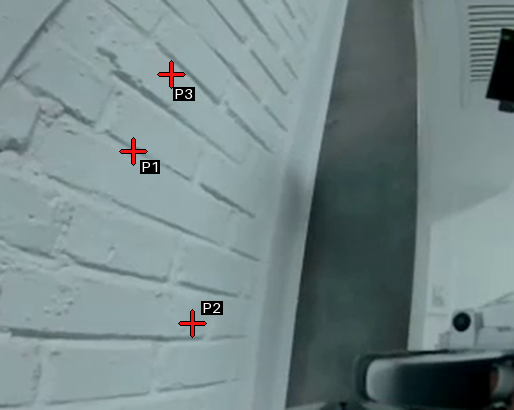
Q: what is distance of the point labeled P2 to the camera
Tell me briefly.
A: 32 centimeters.
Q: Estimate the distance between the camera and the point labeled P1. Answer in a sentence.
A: That's 29 centimeters.
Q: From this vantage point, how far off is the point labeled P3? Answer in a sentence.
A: The depth is 32 centimeters.
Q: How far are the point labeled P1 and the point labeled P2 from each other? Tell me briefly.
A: Around 21 centimeters, point to point.
